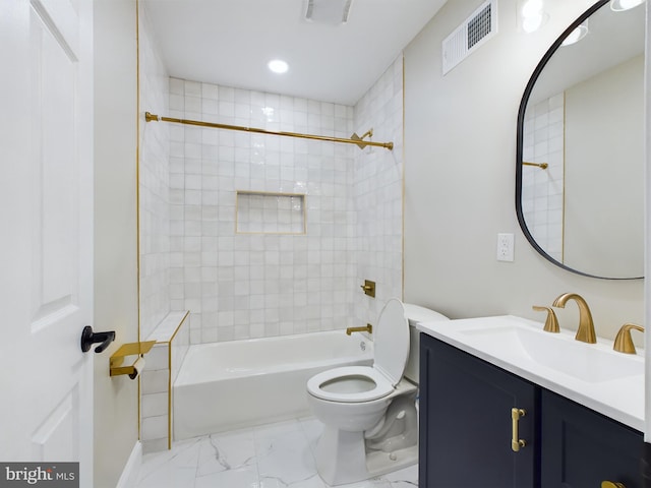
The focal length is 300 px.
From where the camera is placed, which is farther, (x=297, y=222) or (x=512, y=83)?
(x=297, y=222)

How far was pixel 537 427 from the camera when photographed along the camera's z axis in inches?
29.3

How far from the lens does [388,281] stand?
2348 mm

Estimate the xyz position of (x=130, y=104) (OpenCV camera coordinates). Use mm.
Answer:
(-974, -699, 1510)

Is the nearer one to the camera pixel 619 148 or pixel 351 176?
pixel 619 148

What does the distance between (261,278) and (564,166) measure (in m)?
2.24

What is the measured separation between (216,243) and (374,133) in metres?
1.65

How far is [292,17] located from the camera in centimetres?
182

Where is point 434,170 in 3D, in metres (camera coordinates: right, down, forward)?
(0.66, -0.45, 1.83)

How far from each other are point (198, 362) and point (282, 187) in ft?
5.29

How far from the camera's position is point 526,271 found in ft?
4.19

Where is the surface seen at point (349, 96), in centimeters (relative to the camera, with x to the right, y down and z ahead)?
(22, -136, 278)

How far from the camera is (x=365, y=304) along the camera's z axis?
2.68m

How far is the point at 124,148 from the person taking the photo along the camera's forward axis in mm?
1421

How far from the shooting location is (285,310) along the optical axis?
2.78m

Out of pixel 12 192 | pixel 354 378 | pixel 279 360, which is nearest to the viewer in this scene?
pixel 12 192

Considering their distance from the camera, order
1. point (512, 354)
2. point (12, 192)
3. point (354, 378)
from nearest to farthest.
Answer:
point (12, 192), point (512, 354), point (354, 378)

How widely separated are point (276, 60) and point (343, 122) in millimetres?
925

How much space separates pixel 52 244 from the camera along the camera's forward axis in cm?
70

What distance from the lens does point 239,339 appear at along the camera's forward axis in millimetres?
2650

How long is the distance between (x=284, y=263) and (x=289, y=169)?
0.88m

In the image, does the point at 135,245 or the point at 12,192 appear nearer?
the point at 12,192

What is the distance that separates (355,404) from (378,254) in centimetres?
126
